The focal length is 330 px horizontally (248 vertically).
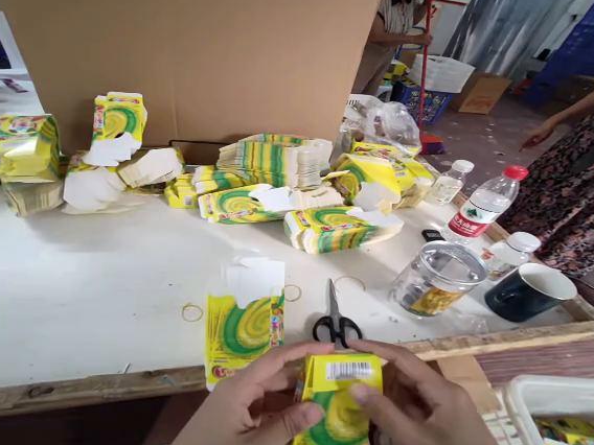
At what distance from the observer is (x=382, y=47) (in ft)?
6.01

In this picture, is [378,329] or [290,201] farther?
[290,201]

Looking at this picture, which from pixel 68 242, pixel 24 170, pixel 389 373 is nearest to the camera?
pixel 389 373

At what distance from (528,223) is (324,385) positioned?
3.686ft

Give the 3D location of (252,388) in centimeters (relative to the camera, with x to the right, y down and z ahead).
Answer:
(-3.0, 14.8, 23.6)

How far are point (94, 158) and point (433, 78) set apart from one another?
3.13 metres

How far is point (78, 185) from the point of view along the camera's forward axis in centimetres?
53.6

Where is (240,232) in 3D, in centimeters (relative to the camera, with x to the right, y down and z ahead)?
(-10.3, 2.0, 59.9)

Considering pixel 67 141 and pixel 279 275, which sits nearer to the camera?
pixel 279 275

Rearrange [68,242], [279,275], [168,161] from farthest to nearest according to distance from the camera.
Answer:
[168,161], [68,242], [279,275]

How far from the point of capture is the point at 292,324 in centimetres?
47.1

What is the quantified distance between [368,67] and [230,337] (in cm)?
216.6

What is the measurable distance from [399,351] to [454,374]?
26.6 centimetres

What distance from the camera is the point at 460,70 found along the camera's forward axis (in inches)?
108.90

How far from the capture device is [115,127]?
53.7 cm

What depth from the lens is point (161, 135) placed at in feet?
2.26

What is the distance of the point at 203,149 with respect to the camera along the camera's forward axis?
725 millimetres

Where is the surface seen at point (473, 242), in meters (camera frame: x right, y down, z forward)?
(0.350, 0.050, 0.655)

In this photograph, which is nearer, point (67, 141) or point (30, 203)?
point (30, 203)

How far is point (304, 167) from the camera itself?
540mm

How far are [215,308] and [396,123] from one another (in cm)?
82.6

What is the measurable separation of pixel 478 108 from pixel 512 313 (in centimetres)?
392.1

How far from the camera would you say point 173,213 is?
24.06 inches
